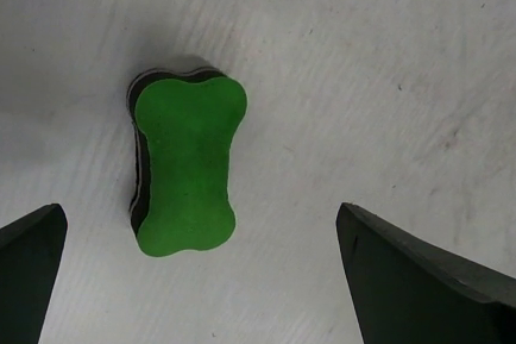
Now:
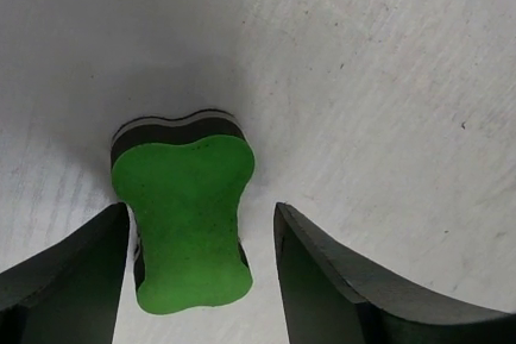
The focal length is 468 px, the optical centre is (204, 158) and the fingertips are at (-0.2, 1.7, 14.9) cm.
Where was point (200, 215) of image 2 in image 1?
[200, 149]
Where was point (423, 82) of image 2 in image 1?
[370, 48]
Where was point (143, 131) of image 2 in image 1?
[159, 74]
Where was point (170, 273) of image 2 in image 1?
[170, 208]
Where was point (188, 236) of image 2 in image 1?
[189, 170]
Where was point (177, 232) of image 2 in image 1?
[181, 165]
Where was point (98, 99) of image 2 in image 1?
[122, 50]
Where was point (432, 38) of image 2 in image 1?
[373, 12]
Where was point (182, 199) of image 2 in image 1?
[188, 132]
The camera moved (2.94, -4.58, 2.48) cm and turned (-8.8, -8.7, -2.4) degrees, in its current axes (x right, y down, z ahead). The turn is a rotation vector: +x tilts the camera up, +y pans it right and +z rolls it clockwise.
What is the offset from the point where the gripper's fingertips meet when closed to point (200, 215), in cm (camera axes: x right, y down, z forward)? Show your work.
Match in image 1: (200, 149)
Lens distortion: small
With the camera's turn undone = (200, 149) rotated by (8.8, 8.7, 2.4) degrees = (274, 77)
Disparity in y = 77 - 215 = -138 px
Pixels from centre = 77 - 158 = -81 px
Depth = (focal length · move down - pixels from centre · move ahead) / disparity = (468 · (-4.58) - (-81) · 2.48) / (-138) = (-2143.44 - (-200.88)) / (-138) = -1942.56 / (-138) = 14.1 cm
Right of the camera = (x - centre x) · depth / focal length = (200 - 204) · 14.1 / 468 = -0.1 cm
Down from the camera = (y - centre y) · depth / focal length = (215 - 158) · 14.1 / 468 = 1.7 cm
From the fingertips = (right, down, depth) - fingertips = (-0.1, 1.7, 14.1) - (-0.2, 1.7, 14.9) = (0.1, 0.0, -0.8) cm
Would closing now pinch that exact spot? yes
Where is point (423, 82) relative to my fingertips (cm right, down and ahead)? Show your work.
Match in image 1: (370, 48)
Lens distortion: small
With the camera's turn undone = (370, 48) rotated by (8.8, 8.7, 2.4) degrees = (473, -33)
Disparity in y = -33 - 82 = -115 px
Pixels from centre = -33 - 158 = -191 px
Depth = (focal length · move down - pixels from centre · move ahead) / disparity = (468 · (-4.58) - (-191) · 2.48) / (-115) = (-2143.44 - (-473.68)) / (-115) = -1669.76 / (-115) = 14.5 cm
Right of the camera = (x - centre x) · depth / focal length = (423 - 204) · 14.5 / 468 = 6.8 cm
Down from the camera = (y - centre y) · depth / focal length = (82 - 158) · 14.5 / 468 = -2.4 cm
From the fingertips = (right, down, depth) - fingertips = (6.8, -2.4, 14.5) - (-0.2, 1.7, 14.9) = (7.0, -4.1, -0.4) cm
Would closing now pinch that exact spot? no
